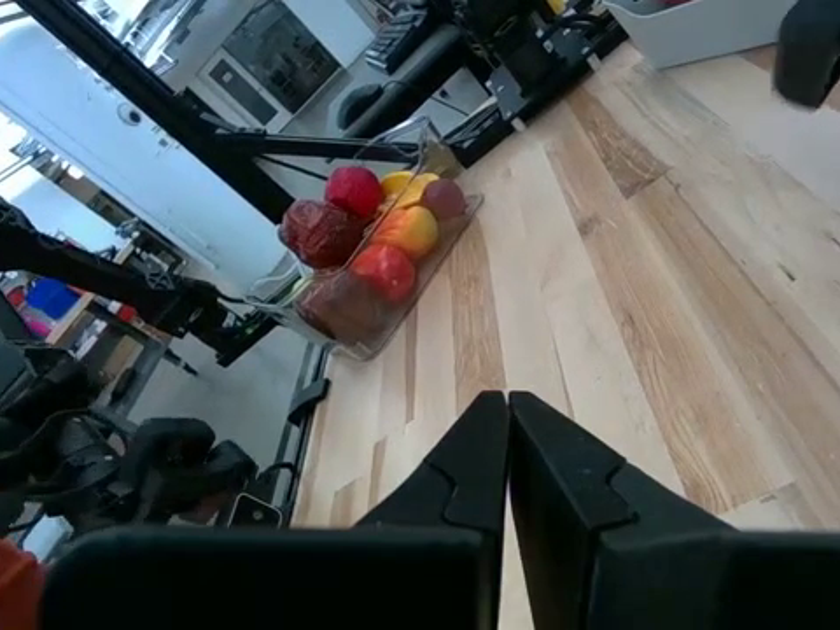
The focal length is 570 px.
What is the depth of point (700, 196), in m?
0.383
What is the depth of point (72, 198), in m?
4.073
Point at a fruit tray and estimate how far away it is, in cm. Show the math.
Pixel: (375, 251)
Edge pixels: (325, 201), (431, 276)
Size in pixels = sqrt((431 - 325)**2 + (276 - 201)**2) = 130 px
Actual size ~ 14.6 cm
Distance from the camera = focal length * actual size / size in pixels = 570 * 14.6 / 130 = 64.0 cm
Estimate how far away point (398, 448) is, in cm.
44.0
